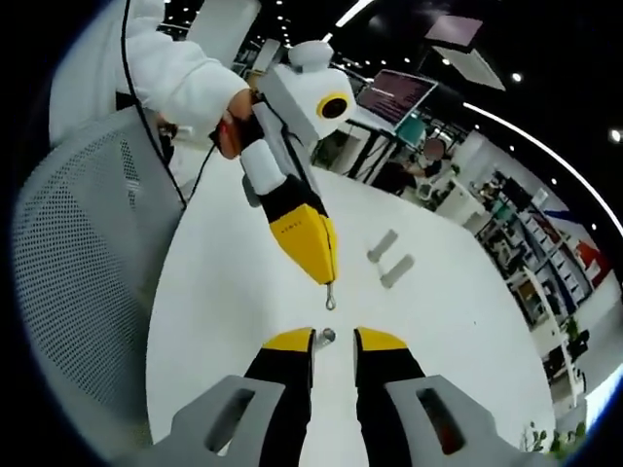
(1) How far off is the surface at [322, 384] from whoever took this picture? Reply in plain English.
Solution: That's 0.178 meters.
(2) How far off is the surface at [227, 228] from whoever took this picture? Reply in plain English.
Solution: That's 0.273 meters.
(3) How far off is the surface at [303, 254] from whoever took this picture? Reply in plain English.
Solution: That's 0.119 meters.
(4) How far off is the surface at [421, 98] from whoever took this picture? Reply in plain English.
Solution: That's 0.477 meters.
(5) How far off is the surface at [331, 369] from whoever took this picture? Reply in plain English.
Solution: That's 0.195 meters.
